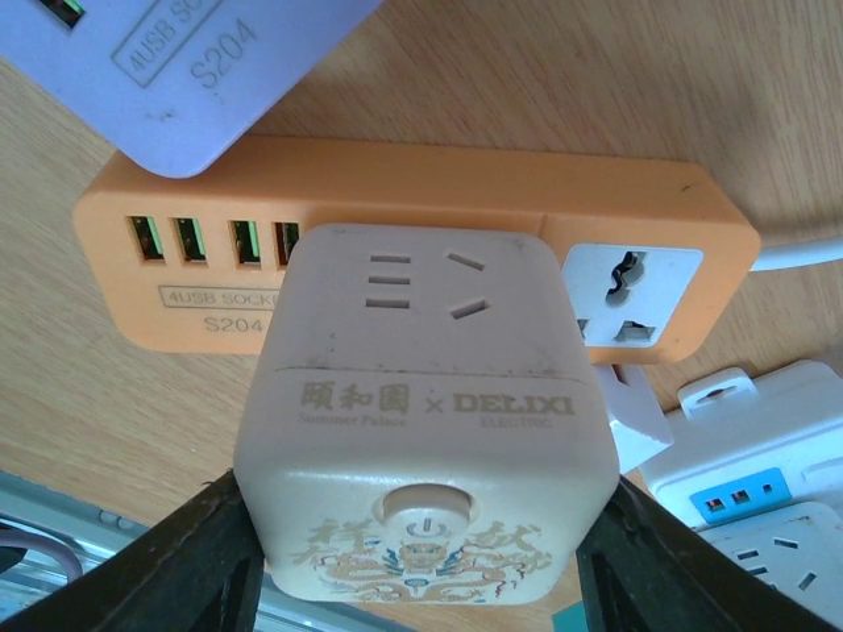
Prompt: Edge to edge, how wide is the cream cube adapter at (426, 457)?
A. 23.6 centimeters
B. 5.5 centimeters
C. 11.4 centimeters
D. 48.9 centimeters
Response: B

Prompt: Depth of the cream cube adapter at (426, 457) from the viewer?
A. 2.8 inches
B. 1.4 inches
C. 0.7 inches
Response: A

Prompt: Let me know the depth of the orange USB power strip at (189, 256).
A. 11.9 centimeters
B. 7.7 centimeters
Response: A

